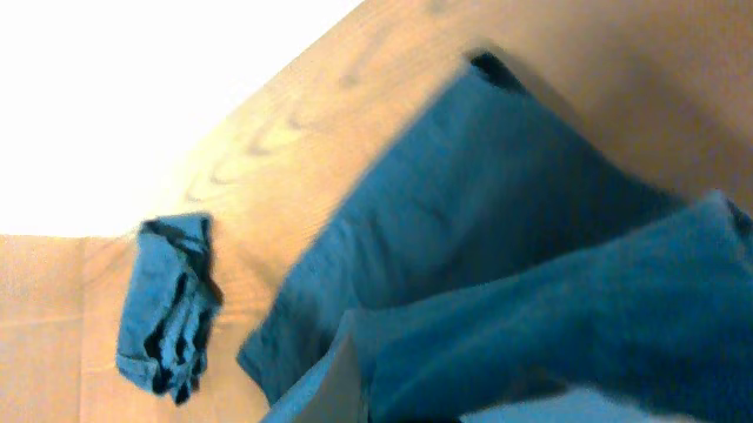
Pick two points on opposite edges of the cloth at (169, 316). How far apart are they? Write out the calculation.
Physical size ≈ 28.8 cm
Opposite edges: (154, 393), (190, 214)
Size in pixels = √((190 - 154)² + (393 - 214)²) = 183 px
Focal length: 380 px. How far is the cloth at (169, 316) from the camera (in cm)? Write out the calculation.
Distance from the camera = focal length × physical size / size in pixels = 380 × 28.8 / 183 = 59.8 cm
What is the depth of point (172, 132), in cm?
67.1
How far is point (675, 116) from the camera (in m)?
0.275
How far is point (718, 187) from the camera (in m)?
0.257
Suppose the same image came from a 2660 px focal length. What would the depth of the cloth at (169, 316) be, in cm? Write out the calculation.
Distance from the camera = focal length × physical size / size in pixels = 2660 × 28.8 / 183 = 418.6 cm
